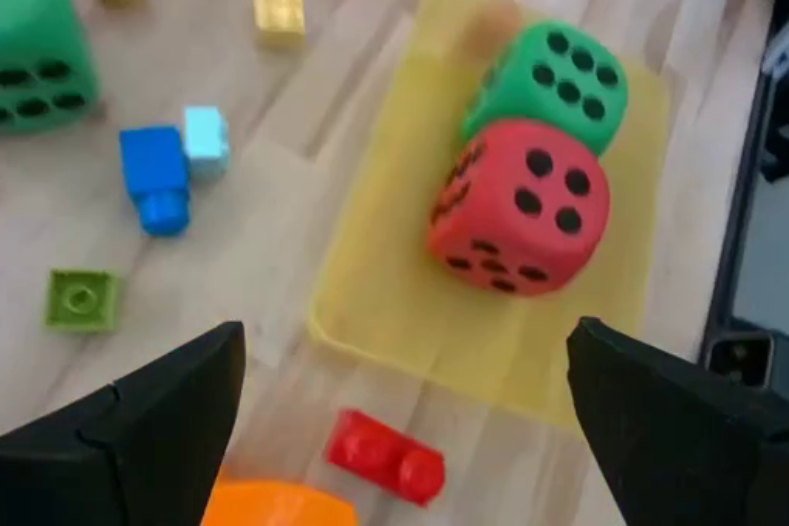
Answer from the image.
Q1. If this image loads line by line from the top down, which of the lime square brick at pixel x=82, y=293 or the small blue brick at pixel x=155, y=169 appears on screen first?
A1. the small blue brick

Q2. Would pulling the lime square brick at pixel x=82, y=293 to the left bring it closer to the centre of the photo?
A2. no

